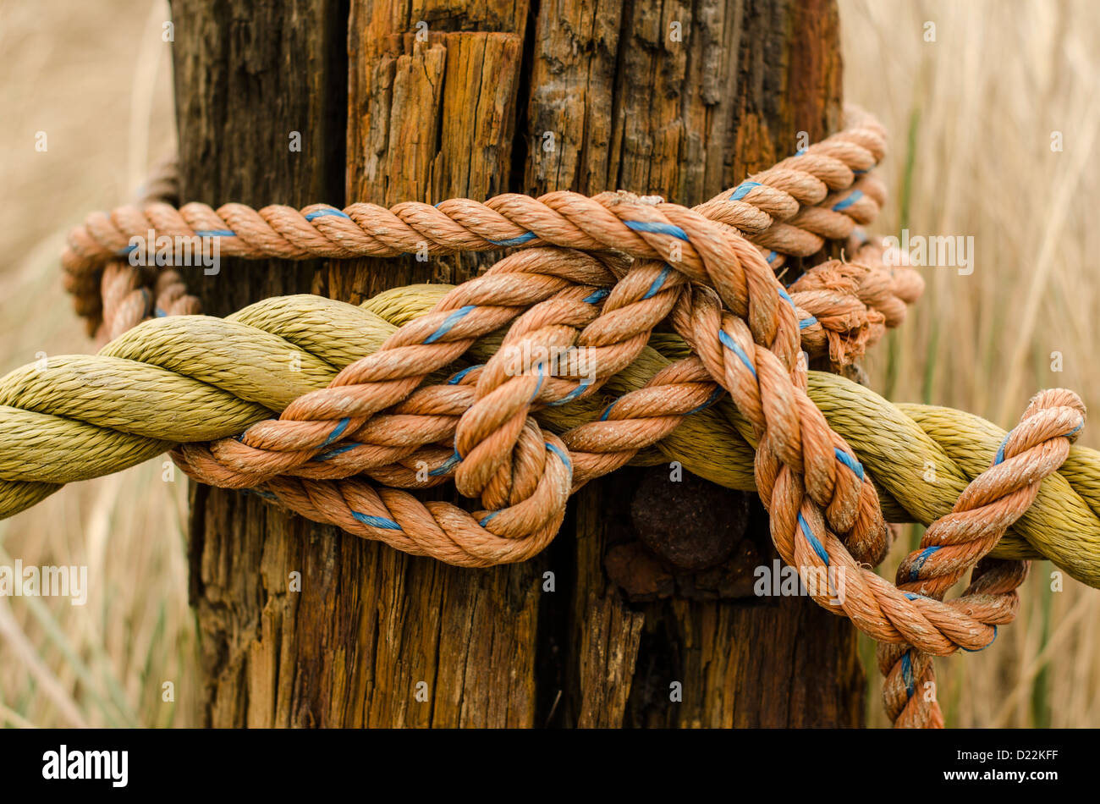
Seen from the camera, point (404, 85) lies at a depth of 13.9 inches.
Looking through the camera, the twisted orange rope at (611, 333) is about 12.7 inches away.
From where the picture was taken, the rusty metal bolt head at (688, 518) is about 13.8 inches away.
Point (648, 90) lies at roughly 14.1 inches from the camera.
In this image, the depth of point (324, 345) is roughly 13.1 inches.
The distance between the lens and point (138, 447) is 13.0 inches.
